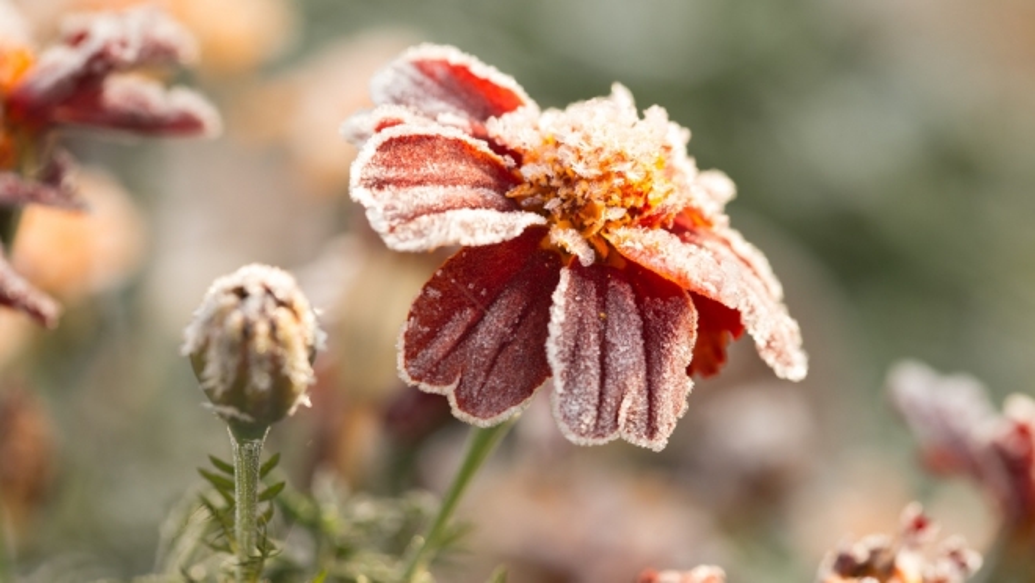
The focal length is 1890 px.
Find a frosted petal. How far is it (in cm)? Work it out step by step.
Pixel: (483, 328)
Opposite edges: (453, 412), (529, 229)
Apparent size = sqrt((529 - 453)**2 + (412 - 229)**2) = 198 px
True size ~ 1.6 cm
Distance = focal length * true size / apparent size = 1890 * 1.6 / 198 = 15.3 cm
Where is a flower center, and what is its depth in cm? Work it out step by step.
Pixel: (593, 168)
Opposite edges: (490, 132), (679, 176)
Apparent size = sqrt((679 - 490)**2 + (176 - 132)**2) = 194 px
True size ~ 1.7 cm
Distance = focal length * true size / apparent size = 1890 * 1.7 / 194 = 16.6 cm
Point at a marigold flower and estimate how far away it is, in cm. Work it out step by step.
Pixel: (560, 249)
Opposite edges: (366, 112), (798, 378)
Apparent size = sqrt((798 - 366)**2 + (378 - 112)**2) = 507 px
True size ~ 4.2 cm
Distance = focal length * true size / apparent size = 1890 * 4.2 / 507 = 15.7 cm
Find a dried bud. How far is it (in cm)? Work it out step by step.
Pixel: (254, 347)
Opposite edges: (251, 434), (256, 265)
Apparent size = sqrt((256 - 251)**2 + (434 - 265)**2) = 169 px
True size ~ 1.3 cm
Distance = focal length * true size / apparent size = 1890 * 1.3 / 169 = 14.5 cm
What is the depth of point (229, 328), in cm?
14.4
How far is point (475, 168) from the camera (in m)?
0.160
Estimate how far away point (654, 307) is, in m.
0.158
